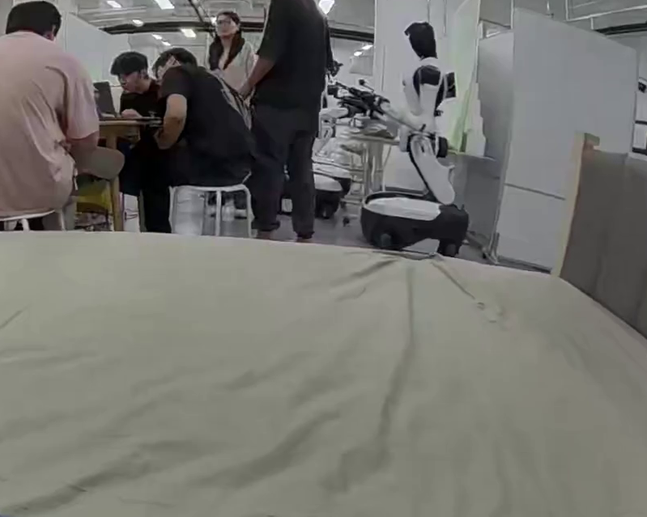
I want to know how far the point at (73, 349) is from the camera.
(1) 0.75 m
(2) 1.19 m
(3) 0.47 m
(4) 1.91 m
3
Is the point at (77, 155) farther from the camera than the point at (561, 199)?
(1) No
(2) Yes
1
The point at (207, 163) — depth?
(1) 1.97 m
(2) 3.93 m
1
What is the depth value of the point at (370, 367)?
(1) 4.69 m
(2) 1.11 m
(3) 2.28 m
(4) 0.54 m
4
